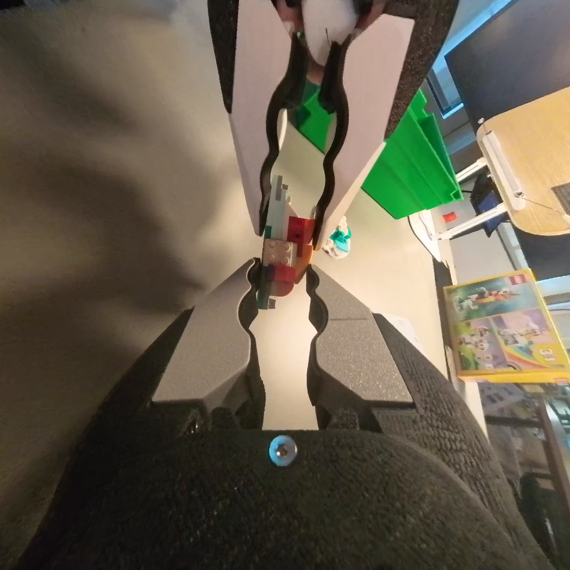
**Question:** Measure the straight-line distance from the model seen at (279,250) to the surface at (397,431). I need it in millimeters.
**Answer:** 99 mm.

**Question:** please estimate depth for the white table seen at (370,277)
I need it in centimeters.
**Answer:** 31.2 cm.

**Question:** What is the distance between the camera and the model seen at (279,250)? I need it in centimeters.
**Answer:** 13.4 cm.

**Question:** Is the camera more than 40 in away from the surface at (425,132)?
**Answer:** No.

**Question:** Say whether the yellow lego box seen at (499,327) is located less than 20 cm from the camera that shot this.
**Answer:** No.

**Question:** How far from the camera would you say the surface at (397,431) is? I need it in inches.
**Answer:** 2.2 in.

